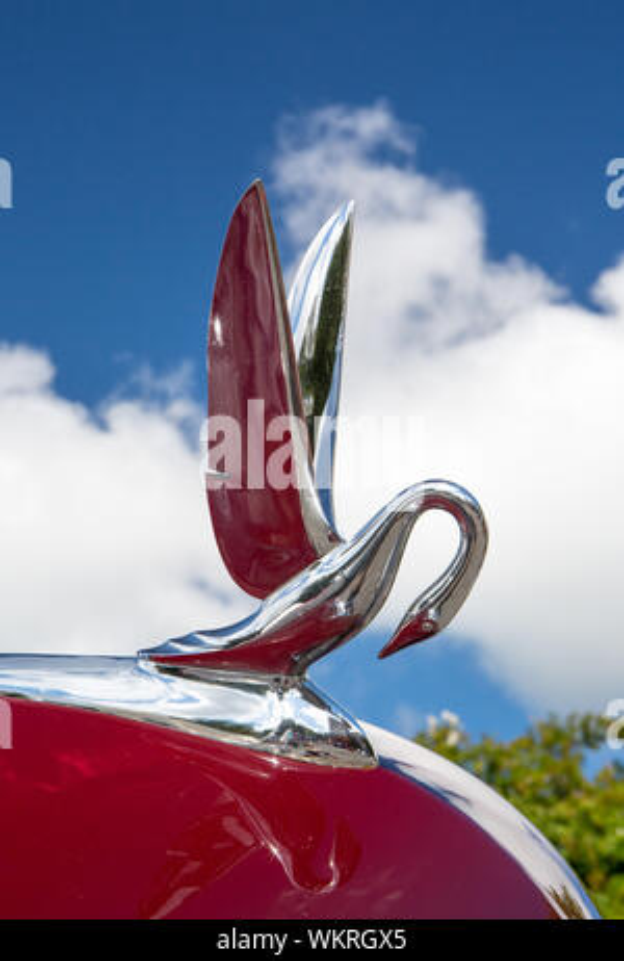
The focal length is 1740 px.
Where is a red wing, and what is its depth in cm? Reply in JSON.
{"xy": [254, 404], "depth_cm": 66.1}
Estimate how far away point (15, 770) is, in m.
0.604
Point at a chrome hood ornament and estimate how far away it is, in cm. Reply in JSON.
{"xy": [302, 510], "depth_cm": 66.0}
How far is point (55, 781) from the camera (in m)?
0.600
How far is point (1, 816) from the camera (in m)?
0.590
